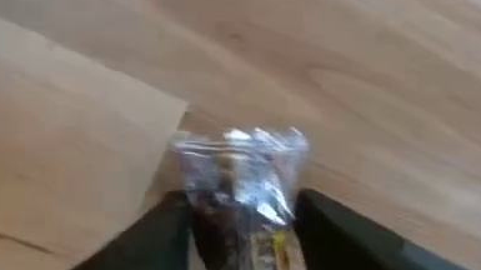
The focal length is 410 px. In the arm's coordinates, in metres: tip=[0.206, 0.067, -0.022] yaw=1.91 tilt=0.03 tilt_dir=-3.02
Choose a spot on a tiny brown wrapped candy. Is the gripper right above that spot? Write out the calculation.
Tiny brown wrapped candy: pixel (240, 211)
Where the gripper would land: (252, 205)
Gap right in the picture ~ -0.005 m
Gap up in the picture ~ 0.005 m
Picture right, in the arm's axes = (cos(yaw), sin(yaw)) = (cos(1.91), sin(1.91)) = (-0.333, 0.943)
Picture up, in the arm's axes = (-sin(yaw), cos(yaw)) = (-0.943, -0.333)
Move = gap right * picture right + gap up * picture up = -0.005 * (-0.333, 0.943) + 0.005 * (-0.943, -0.333) = (-0.003, -0.006) m
Goal = tip + move = (0.206, 0.067) + (-0.003, -0.006) = (0.203, 0.061) m
Length of the move = sqrt((-0.003)**2 + (-0.006)**2) = 0.007 m
Lined up (within 0.02 m)? 0.007 < 0.02, so yes
